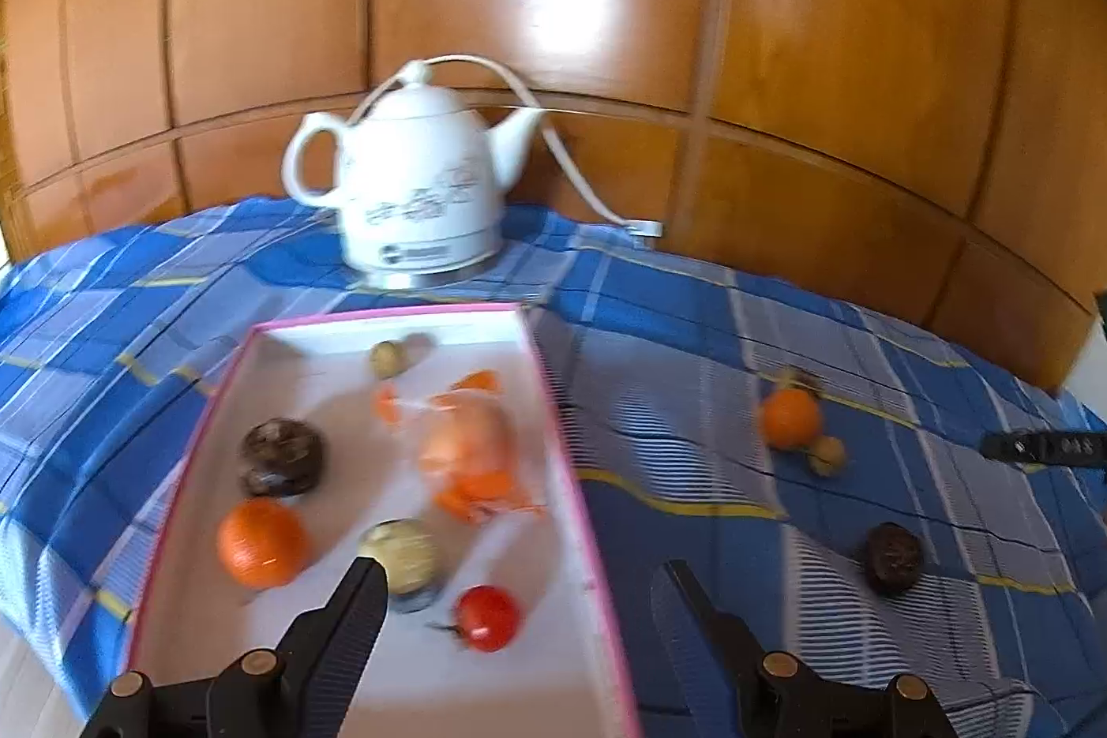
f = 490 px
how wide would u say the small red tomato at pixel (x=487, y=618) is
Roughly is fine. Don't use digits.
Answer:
twenty-five millimetres
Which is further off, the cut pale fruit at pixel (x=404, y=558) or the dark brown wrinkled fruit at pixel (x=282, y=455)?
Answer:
the dark brown wrinkled fruit
